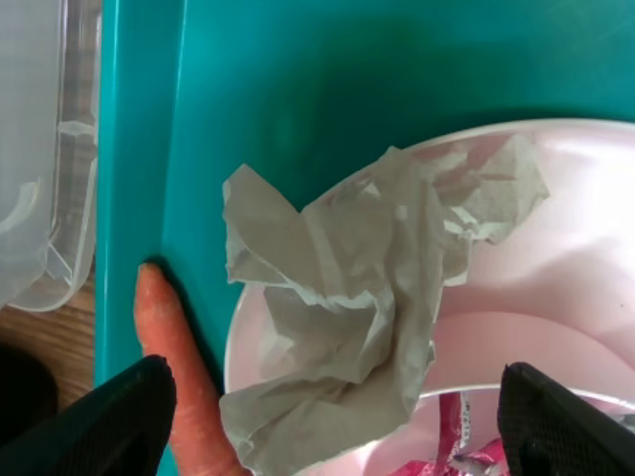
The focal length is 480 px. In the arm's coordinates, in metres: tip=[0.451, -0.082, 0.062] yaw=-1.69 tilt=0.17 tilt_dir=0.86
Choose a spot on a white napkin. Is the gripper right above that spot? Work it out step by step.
White napkin: pixel (354, 260)
Spot straight below the gripper: (334, 374)
Offset right in the image ~ 0.002 m
Offset up in the image ~ 0.021 m
Image right, in the arm's axes = (cos(yaw), sin(yaw)) = (cos(-1.69), sin(-1.69)) = (-0.119, -0.993)
Image up, in the arm's axes = (-sin(yaw), cos(yaw)) = (0.993, -0.119)
Move = offset right * image right + offset up * image up = 0.002 * (-0.119, -0.993) + 0.021 * (0.993, -0.119) = (0.021, -0.004) m
Target = tip + move = (0.451, -0.082) + (0.021, -0.004) = (0.472, -0.086) m
Length of the move = sqrt(0.021**2 + (-0.004)**2) = 0.021 m
Lined up (within 0.02 m)? 0.021 >= 0.02, so no
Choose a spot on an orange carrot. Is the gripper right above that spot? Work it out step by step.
Orange carrot: pixel (205, 454)
Spot straight below the gripper: (334, 374)
Offset right in the image ~ -0.053 m
Offset up in the image ~ -0.078 m
Image right, in the arm's axes = (cos(yaw), sin(yaw)) = (cos(-1.69), sin(-1.69)) = (-0.119, -0.993)
Image up, in the arm's axes = (-sin(yaw), cos(yaw)) = (0.993, -0.119)
Move = offset right * image right + offset up * image up = -0.053 * (-0.119, -0.993) + (-0.078) * (0.993, -0.119) = (-0.071, 0.062) m
Target = tip + move = (0.451, -0.082) + (-0.071, 0.062) = (0.380, -0.020) m
Length of the move = sqrt((-0.071)**2 + 0.062**2) = 0.094 m
Lined up (within 0.02 m)? 0.094 >= 0.02, so no
